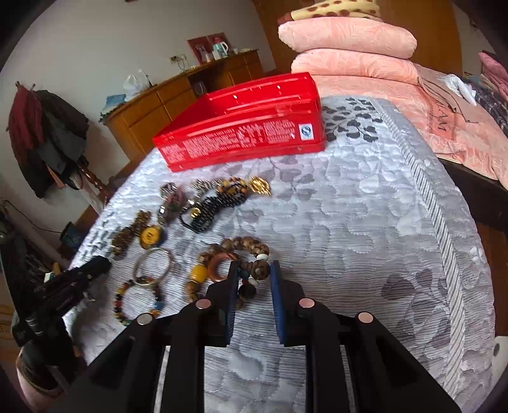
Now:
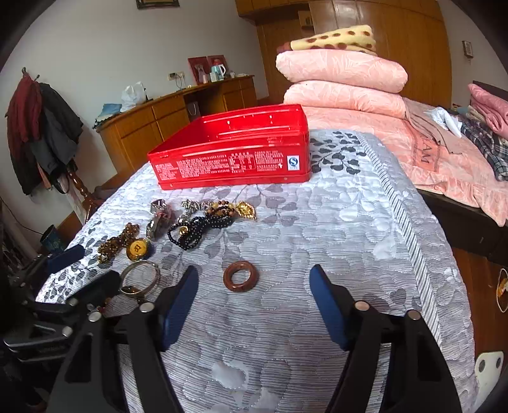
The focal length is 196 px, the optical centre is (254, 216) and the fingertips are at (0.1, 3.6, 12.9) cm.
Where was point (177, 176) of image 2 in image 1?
[186, 156]
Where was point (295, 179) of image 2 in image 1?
[309, 148]
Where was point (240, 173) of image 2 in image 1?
[251, 147]
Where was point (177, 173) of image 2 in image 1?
[185, 154]
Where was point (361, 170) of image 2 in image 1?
[378, 137]
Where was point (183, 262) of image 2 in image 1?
[197, 246]
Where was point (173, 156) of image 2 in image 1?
[179, 136]
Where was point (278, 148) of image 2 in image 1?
[288, 117]
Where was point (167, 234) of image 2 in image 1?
[179, 219]
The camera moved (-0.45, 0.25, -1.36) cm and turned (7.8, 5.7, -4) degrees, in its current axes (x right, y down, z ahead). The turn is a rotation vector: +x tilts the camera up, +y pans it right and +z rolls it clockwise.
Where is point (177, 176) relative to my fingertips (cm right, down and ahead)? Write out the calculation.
Match in image 1: (186, 156)
Lens distortion: small
Without the rotation = (186, 156) rotated by (-7.8, -5.7, 4) degrees = (170, 177)
Disparity in x = 170 - 177 = -7 px, too small to triangulate
Depth by eye ~ 27.7 cm
Right of the camera ~ -11.6 cm
Down from the camera ~ -6.1 cm
Offset = (right, down, depth) - fingertips = (-11.6, -6.1, 27.7) - (0.1, 3.6, 12.9) = (-11.7, -9.7, 14.8) cm
Between the fingers? no
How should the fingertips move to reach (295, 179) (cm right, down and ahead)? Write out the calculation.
Match in image 1: (309, 148)
Lens distortion: small
Without the rotation = (309, 148) rotated by (-7.8, -5.7, 4) degrees = (290, 181)
Disparity in x = 290 - 295 = -5 px, too small to triangulate
Depth by eye ~ 24.9 cm
Right of the camera ~ 5.4 cm
Down from the camera ~ -4.9 cm
Offset = (right, down, depth) - fingertips = (5.4, -4.9, 24.9) - (0.1, 3.6, 12.9) = (5.3, -8.5, 12.0) cm
Between the fingers? no
